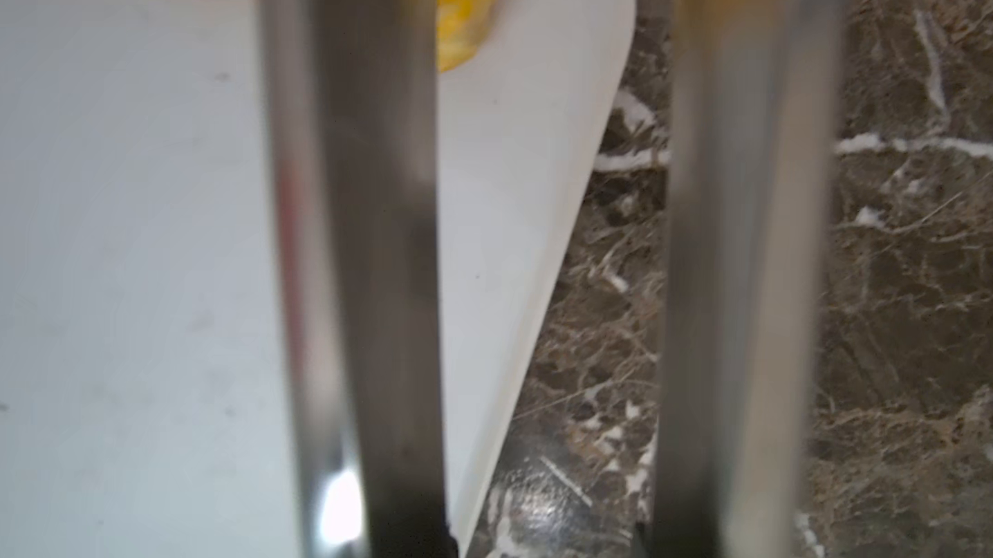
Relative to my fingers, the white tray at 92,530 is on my left.
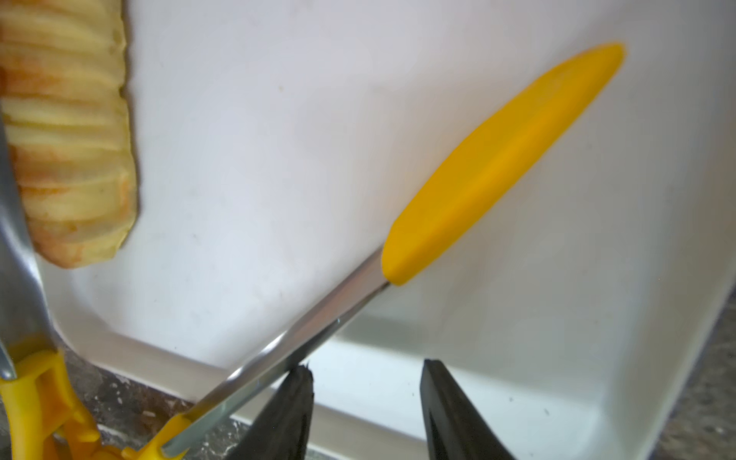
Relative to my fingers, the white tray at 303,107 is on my left.
